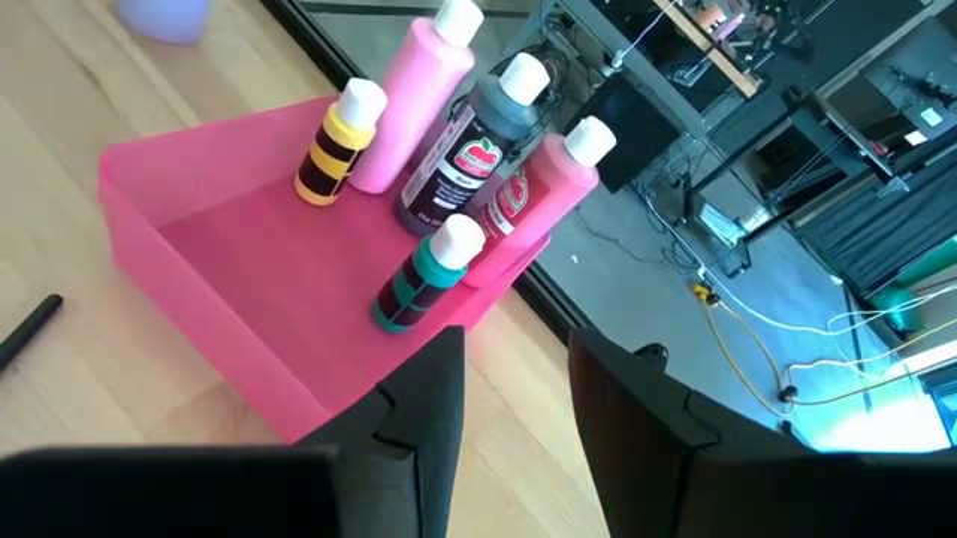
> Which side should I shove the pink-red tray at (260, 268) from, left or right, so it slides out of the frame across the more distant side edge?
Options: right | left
left
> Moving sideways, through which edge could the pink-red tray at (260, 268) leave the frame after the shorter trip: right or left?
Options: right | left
left
